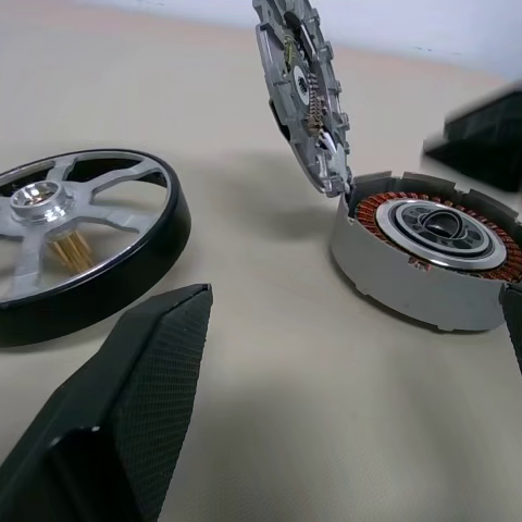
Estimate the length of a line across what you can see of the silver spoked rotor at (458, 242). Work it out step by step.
Real span: about 5.8 cm
Edge pixels: (379, 206), (502, 262)
Span in the image = sqrt((502 - 379)^2 + (262 - 206)^2) = 135 px
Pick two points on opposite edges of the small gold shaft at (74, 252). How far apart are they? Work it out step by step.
Real span: about 1.0 cm
Edge pixels: (62, 262), (86, 243)
Span in the image = sqrt((86 - 62)^2 + (262 - 243)^2) = 31 px
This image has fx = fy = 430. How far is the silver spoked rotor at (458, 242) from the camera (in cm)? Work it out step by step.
Distance = focal length * real span / span in the image = 430 * 5.8 / 135 = 18.5 cm
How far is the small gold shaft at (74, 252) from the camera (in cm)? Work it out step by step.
Distance = focal length * real span / span in the image = 430 * 1.0 / 31 = 13.9 cm
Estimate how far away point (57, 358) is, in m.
0.129
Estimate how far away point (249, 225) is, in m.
0.208
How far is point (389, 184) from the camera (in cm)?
21.4
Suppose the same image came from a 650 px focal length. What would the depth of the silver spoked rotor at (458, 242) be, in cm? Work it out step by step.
Distance = focal length * real span / span in the image = 650 * 5.8 / 135 = 27.9 cm
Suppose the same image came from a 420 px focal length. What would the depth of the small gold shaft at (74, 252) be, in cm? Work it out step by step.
Distance = focal length * real span / span in the image = 420 * 1.0 / 31 = 13.5 cm
